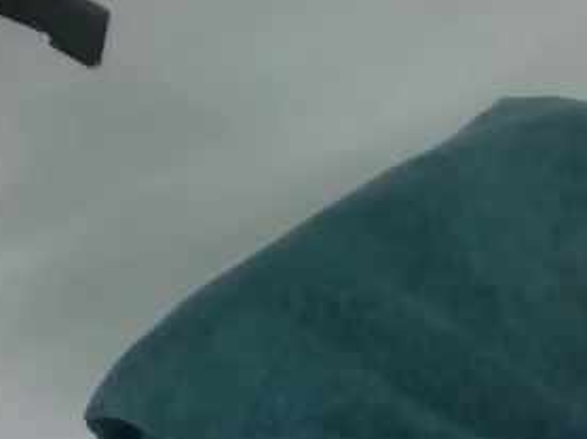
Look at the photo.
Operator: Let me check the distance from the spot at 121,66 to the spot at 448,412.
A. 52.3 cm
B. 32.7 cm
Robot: B.
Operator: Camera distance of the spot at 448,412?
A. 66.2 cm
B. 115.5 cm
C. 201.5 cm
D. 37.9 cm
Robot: D.
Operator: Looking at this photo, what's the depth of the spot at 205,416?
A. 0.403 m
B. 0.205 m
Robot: A.
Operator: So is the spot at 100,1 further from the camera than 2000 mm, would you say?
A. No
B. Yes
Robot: A.
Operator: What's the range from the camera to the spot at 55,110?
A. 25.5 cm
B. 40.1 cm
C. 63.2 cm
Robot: C.
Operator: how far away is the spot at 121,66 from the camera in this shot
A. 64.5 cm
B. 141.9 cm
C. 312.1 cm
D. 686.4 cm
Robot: A.
